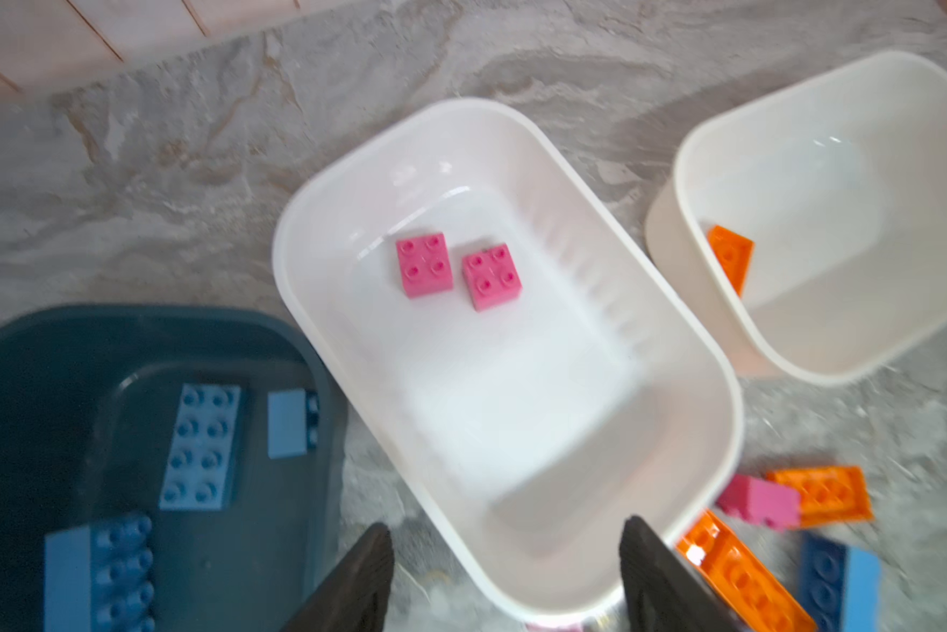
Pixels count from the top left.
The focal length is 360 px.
> If detections are sorted by top-left-origin y in descending order, which comes first, the small pink lego at (425, 265) or the light-blue rectangular studded plastic brick at (199, 467)?
The light-blue rectangular studded plastic brick.
> Should the camera pan left to bring the light-blue rectangular studded plastic brick at (199, 467) to the centre of the shot?
Yes.
> If the camera pans right, will the pink brick at (758, 501) drift toward the middle of the frame?
Yes.
> Should a person facing the camera turn left to look at the light-blue rectangular studded plastic brick at (199, 467)?
No.
> Knock the pink brick at (758, 501) into the small pink lego at (425, 265): which way does the small pink lego at (425, 265) go on camera, right or left?
Left.
